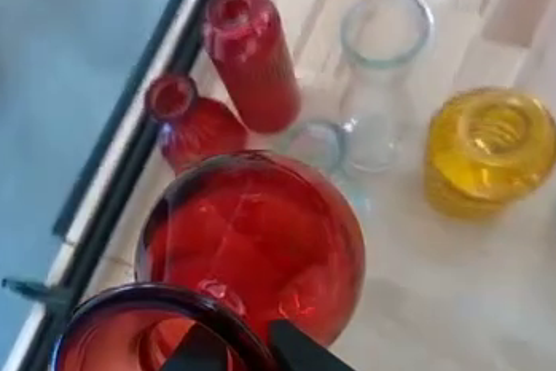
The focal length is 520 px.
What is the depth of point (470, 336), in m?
0.356
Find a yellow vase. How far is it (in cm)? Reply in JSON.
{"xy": [493, 136], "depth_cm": 28.5}
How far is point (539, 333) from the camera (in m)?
0.344
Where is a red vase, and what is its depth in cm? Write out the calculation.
Location: (244, 35)
Edges: (215, 68), (286, 49)
Size in the image = √((286 − 215)² + (68 − 49)²) = 73 px
Actual size ≈ 4.8 cm
Distance from the camera = focal length × actual size / size in the image = 520 × 4.8 / 73 = 34.2 cm
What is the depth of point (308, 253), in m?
0.127
